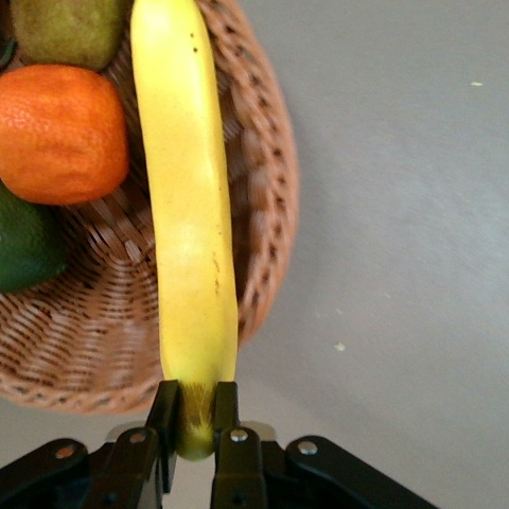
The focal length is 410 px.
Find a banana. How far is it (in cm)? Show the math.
Pixel: (174, 71)
Edge pixels: (155, 230), (230, 223)
Span in the image = √((230 - 155)² + (230 - 223)²) = 75 px
Actual span ≈ 2.8 cm
Distance from the camera = focal length · actual span / span in the image = 410 · 2.8 / 75 = 15.3 cm
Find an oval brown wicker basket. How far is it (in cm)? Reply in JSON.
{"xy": [68, 344], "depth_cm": 25.8}
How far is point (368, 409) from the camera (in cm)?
28.3
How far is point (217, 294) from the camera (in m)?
0.151
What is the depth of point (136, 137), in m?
0.240
